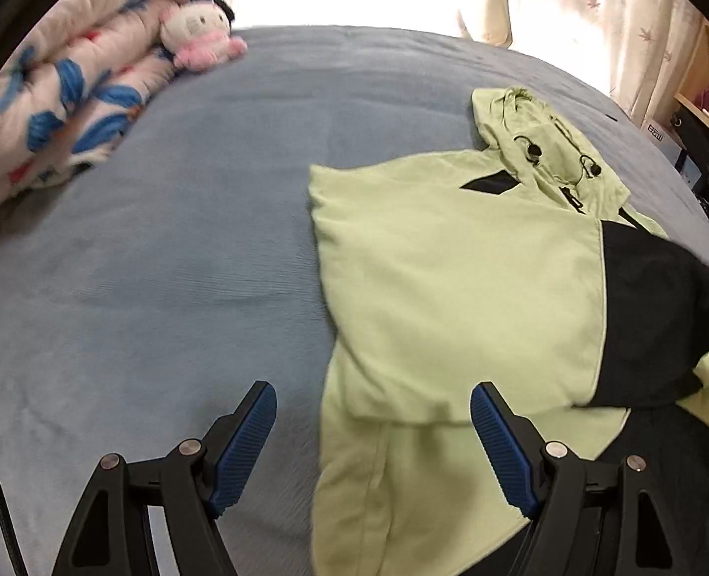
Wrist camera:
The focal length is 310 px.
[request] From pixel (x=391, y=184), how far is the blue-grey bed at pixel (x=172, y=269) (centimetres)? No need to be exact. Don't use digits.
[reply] Twenty centimetres
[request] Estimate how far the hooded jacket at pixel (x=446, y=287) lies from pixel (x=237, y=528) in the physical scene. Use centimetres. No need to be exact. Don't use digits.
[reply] Nineteen centimetres
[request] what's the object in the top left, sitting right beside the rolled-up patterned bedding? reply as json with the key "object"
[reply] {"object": "pink and white plush toy"}
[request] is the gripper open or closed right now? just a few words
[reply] it's open
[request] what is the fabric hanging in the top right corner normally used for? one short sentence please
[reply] it's a curtain, used to cover a window and block light.
